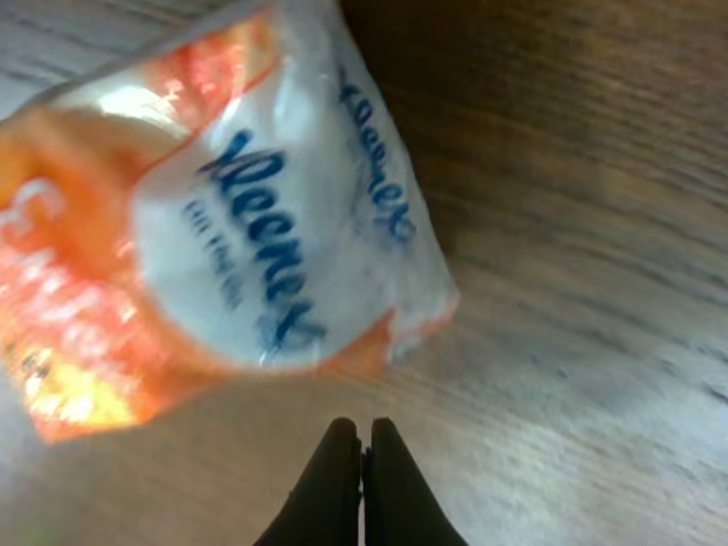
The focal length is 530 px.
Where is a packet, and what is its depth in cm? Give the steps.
Position in the image: (171, 231)
Edge pixels: (90, 77), (230, 377)
Span in pixels = √((230 − 90)² + (377 − 77)²) = 331 px
Physical span ≈ 4.1 cm
Distance from the camera = focal length × physical span ÷ span in pixels = 530 × 4.1 ÷ 331 = 6.6 cm
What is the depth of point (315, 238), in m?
0.062
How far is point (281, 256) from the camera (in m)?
0.061
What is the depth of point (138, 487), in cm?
14.1
